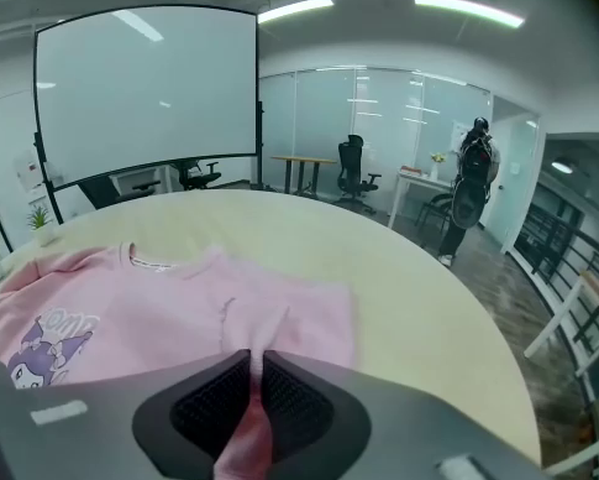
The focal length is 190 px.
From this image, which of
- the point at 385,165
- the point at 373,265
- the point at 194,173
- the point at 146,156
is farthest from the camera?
the point at 385,165

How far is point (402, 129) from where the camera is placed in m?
2.671

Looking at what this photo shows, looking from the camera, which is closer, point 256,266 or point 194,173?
point 256,266

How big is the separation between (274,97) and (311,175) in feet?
5.784

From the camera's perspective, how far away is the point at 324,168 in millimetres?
3428

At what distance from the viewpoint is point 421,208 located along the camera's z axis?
2.715m

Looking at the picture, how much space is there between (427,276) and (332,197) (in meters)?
3.439

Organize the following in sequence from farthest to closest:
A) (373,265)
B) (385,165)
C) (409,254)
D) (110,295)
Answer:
(385,165) → (409,254) → (373,265) → (110,295)

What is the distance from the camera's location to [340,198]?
331.5 cm

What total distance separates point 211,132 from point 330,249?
0.982m

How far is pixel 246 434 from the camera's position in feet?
0.262

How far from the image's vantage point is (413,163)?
2.790 meters

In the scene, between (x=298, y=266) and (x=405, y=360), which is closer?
(x=405, y=360)

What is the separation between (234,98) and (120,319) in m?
1.152

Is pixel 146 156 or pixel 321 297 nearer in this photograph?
pixel 321 297

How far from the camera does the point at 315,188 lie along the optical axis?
2.754 m

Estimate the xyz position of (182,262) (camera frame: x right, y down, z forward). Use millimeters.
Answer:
(-147, 27, 203)

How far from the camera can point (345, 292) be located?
188 mm

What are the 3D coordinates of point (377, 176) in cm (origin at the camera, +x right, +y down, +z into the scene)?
(117.4, -94.9, 275.2)

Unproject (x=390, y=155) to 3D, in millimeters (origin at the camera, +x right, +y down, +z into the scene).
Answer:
(1500, -1363, 2888)

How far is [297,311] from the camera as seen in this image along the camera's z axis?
0.153 metres

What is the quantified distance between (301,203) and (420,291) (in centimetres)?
34.3

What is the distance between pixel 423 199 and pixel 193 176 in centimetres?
366.1
